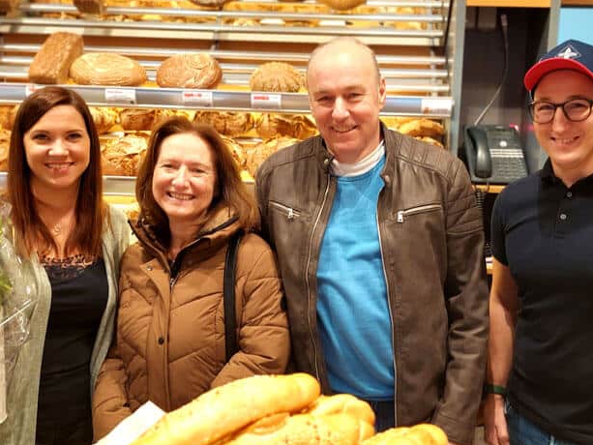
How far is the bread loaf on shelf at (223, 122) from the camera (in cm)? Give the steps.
Edge pixels: (193, 120), (253, 122)
Actual size parallel to the image plane ≈ 25.5 cm
Size in the image = sqrt((253 - 193)^2 + (122 - 120)^2) = 60 px
Focal length ≈ 610 px
Depth = focal length * actual size / size in the image = 610 * 25.5 / 60 = 259.2 cm
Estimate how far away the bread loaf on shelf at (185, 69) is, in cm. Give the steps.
Edge pixels: (156, 71), (222, 71)
Actual size parallel to the image plane ≈ 25.9 cm
Size in the image = 222 - 156 = 66 px
Depth = focal length * actual size / size in the image = 610 * 25.9 / 66 = 239.4 cm
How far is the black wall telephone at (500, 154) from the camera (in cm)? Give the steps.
Edge pixels: (463, 154), (525, 154)
Actual size parallel to the image plane ≈ 24.8 cm
Size in the image = 525 - 463 = 62 px
Depth = focal length * actual size / size in the image = 610 * 24.8 / 62 = 244.0 cm
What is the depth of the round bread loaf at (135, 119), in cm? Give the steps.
Edge pixels: (119, 118), (154, 120)
Actual size parallel to the image plane ≈ 14.9 cm
Size in the image = sqrt((154 - 119)^2 + (120 - 118)^2) = 35 px
Depth = focal length * actual size / size in the image = 610 * 14.9 / 35 = 259.7 cm
